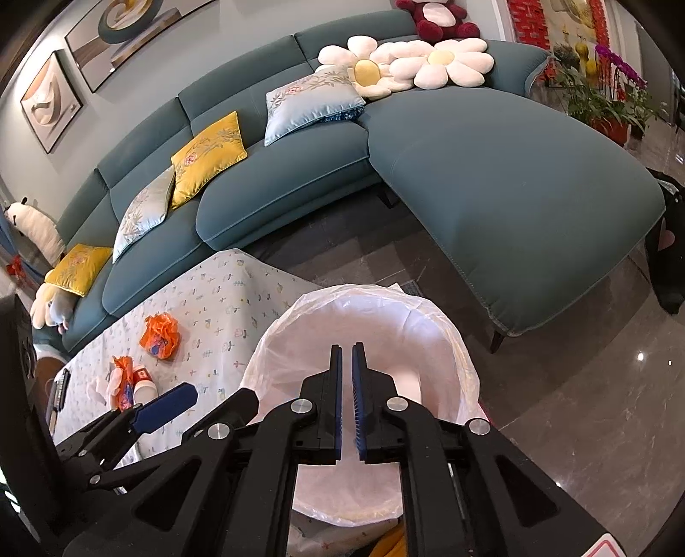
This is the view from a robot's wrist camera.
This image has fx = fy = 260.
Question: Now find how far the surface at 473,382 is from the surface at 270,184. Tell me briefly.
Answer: Looks like 85.5cm.

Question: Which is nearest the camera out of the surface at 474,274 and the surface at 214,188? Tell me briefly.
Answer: Going with the surface at 474,274.

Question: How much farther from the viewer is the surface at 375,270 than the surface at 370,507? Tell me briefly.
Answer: The surface at 375,270 is farther by 76.8cm.

